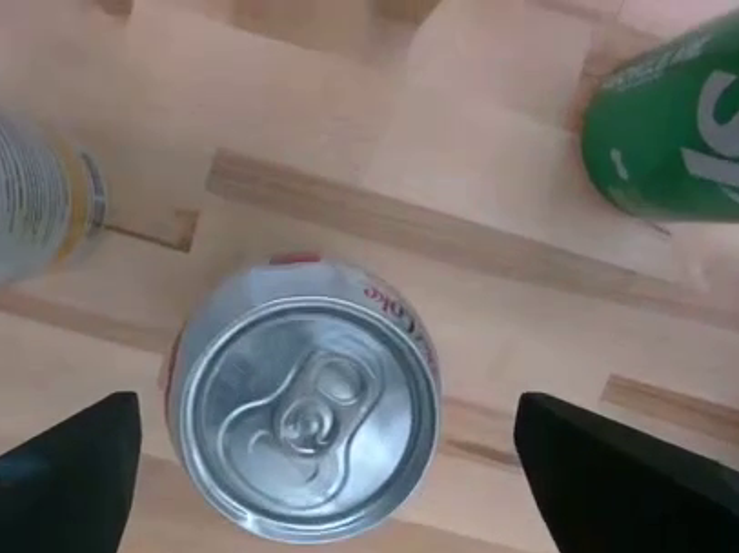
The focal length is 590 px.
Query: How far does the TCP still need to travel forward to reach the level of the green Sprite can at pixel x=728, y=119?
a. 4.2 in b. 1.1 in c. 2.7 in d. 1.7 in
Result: c
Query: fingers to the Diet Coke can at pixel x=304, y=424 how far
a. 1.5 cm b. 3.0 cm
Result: a
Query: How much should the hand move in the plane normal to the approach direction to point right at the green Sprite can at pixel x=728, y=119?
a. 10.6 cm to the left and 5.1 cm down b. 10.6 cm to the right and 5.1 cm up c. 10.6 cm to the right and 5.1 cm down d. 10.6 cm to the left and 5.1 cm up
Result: b
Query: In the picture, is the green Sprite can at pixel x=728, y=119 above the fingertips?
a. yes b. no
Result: a
